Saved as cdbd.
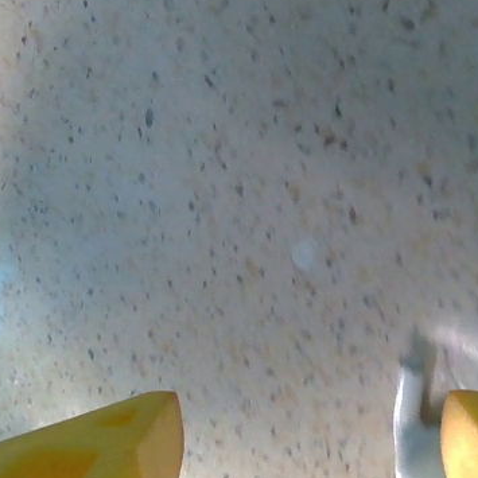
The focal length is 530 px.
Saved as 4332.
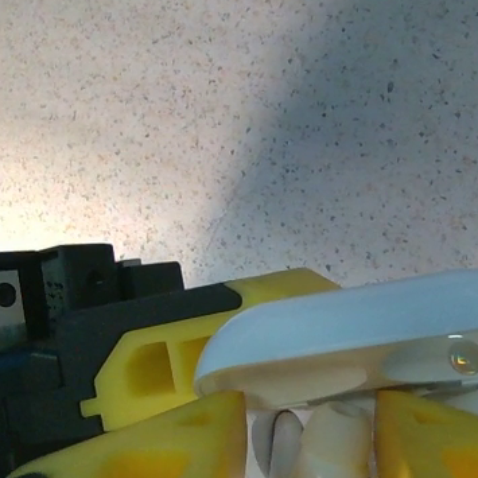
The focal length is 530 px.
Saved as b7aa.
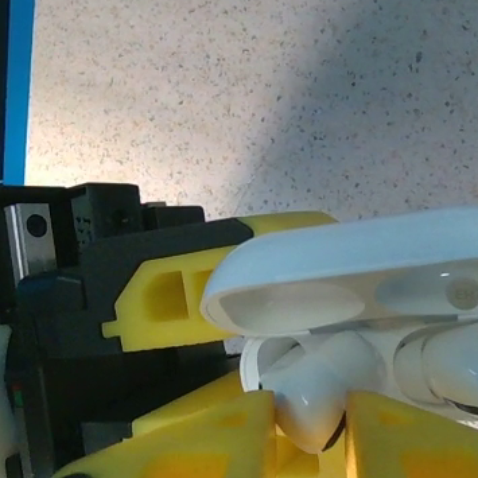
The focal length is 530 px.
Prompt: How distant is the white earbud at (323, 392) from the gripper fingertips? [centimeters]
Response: Approx. 0.6 centimeters

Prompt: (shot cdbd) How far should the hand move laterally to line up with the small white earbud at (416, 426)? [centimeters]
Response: Right by 2.8 centimeters

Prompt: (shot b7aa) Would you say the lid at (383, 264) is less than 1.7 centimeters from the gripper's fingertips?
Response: Nope

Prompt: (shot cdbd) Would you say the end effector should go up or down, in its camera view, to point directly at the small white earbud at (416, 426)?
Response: Down

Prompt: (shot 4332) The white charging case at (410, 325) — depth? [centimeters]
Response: Approx. 7.8 centimeters

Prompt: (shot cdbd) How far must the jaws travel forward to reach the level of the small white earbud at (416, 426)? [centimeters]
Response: Approx. 3.0 centimeters

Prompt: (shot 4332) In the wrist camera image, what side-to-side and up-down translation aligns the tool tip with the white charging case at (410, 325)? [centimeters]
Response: Right by 1.4 centimeters, then up by 2.4 centimeters

